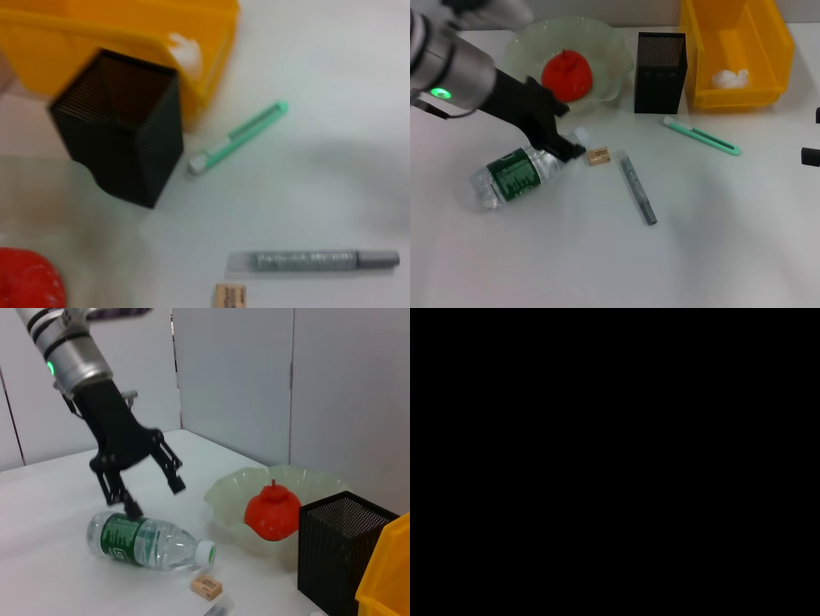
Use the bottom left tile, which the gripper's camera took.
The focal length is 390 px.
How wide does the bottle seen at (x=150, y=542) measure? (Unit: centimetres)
6.3 cm

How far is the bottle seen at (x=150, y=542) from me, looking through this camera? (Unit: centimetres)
48.8 cm

